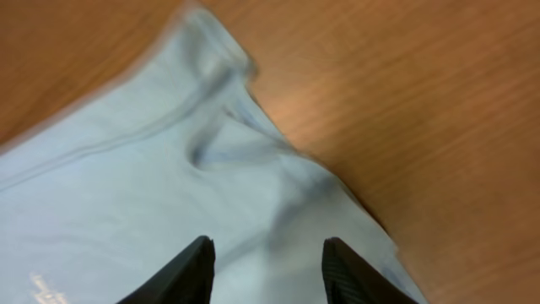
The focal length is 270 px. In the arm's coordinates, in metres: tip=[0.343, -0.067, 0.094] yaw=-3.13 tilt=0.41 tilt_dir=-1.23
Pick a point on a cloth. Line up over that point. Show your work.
Cloth: at (167, 165)
Where the gripper would land: (288, 194)
Error right in the image ~ -0.093 m
Error up in the image ~ 0.019 m
Image right, in the arm's axes = (cos(yaw), sin(yaw)) = (cos(-3.13), sin(-3.13)) = (-1.000, -0.012)
Image up, in the arm's axes = (-sin(yaw), cos(yaw)) = (0.012, -1.000)
Move = error right * image right + error up * image up = -0.093 * (-1.000, -0.012) + 0.019 * (0.012, -1.000) = (0.093, -0.018) m
Goal = tip + move = (0.343, -0.067) + (0.093, -0.018) = (0.436, -0.085) m
Distance to move = sqrt(0.093**2 + (-0.018)**2) = 0.095 m
Lined up to begin with (within 0.02 m)? 0.095 >= 0.02, so no
